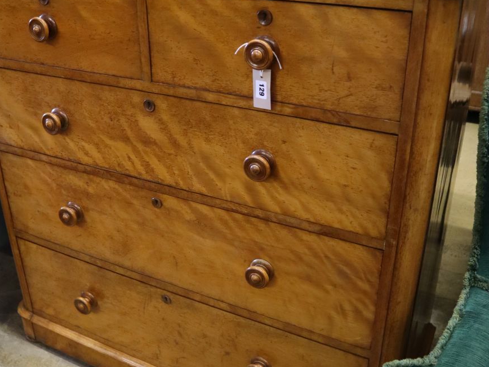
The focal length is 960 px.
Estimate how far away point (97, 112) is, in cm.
239.2
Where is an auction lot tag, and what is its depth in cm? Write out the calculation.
Position in the image: (261, 89)
Opposite edges: (261, 70), (262, 109)
Apparent size = sqrt((262 - 261)^2 + (109 - 70)^2) = 39 px
Physical size ≈ 8.5 cm
Distance from the camera = focal length * physical size / apparent size = 960 * 8.5 / 39 = 209.2 cm
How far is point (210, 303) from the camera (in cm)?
246.6
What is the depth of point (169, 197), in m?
2.39
